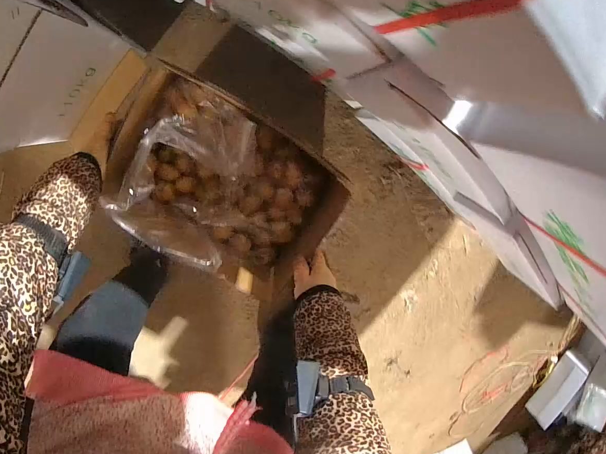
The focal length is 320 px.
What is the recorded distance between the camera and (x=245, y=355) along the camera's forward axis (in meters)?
0.95

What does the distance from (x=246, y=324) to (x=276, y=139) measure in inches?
22.06

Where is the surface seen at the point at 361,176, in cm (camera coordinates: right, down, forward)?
(15.3, -12.6, 80.7)

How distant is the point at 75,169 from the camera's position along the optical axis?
32.3 cm

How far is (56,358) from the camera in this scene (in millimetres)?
332

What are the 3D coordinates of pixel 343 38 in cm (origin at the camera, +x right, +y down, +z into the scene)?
(4.9, -18.0, 27.3)

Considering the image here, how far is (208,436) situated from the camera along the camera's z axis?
0.40m

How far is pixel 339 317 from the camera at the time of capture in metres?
0.43

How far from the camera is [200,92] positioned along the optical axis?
1.620 ft

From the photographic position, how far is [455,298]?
39.11 inches

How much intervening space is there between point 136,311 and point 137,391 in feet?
0.63

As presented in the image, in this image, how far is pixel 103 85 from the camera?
0.46 metres

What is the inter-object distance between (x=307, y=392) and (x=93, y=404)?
29.0 cm

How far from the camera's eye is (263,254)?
2.110 ft

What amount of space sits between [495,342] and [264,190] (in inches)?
48.18

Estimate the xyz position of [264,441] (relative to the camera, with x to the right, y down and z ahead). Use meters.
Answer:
(-0.039, 0.340, 0.422)

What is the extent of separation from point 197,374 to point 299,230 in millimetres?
700
